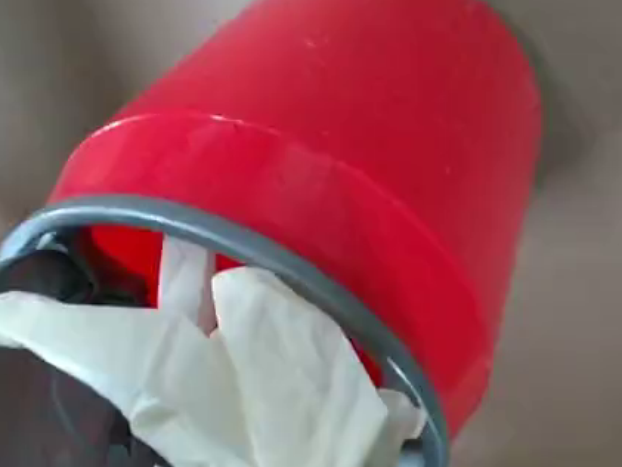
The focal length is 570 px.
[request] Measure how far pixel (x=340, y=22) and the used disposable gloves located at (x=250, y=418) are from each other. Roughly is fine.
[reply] Best guess: 145 millimeters.
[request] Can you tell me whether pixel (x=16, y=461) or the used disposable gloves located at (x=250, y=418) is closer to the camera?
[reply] The nearer one is the used disposable gloves located at (x=250, y=418).
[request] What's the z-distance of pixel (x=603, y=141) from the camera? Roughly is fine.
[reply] Close to 297 millimeters.
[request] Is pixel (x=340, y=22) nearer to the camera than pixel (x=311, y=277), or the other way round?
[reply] Pixel (x=311, y=277), it seems.
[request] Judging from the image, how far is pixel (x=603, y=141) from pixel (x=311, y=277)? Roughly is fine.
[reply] 227 millimeters or so.
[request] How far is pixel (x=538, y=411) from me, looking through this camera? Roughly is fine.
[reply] That's 444 millimeters.
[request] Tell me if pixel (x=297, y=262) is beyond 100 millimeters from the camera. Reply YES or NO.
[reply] YES
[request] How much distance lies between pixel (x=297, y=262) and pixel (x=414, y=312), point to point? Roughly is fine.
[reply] Just about 36 millimeters.
